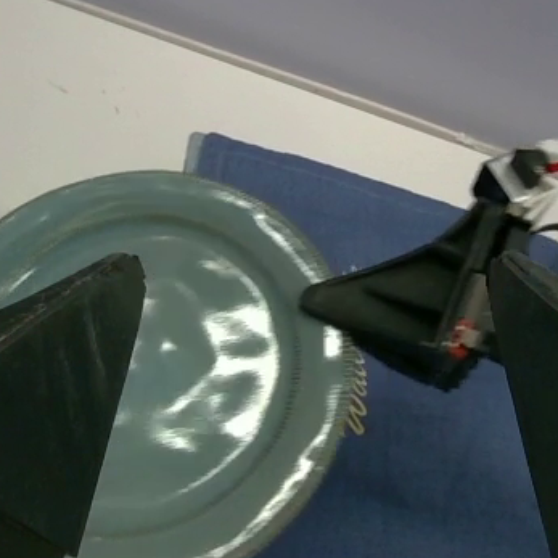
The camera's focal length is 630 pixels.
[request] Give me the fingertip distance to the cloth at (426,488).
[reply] About 382 mm.
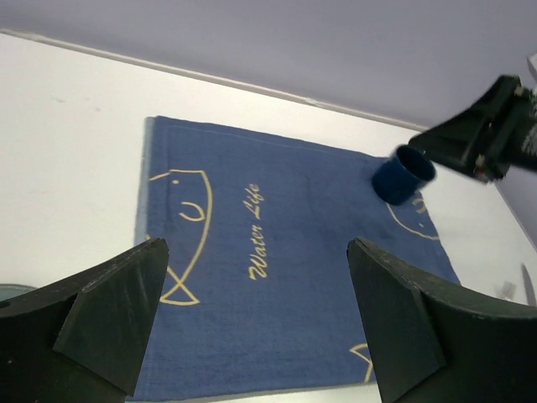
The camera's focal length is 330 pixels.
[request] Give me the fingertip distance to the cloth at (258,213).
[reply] About 350 mm.
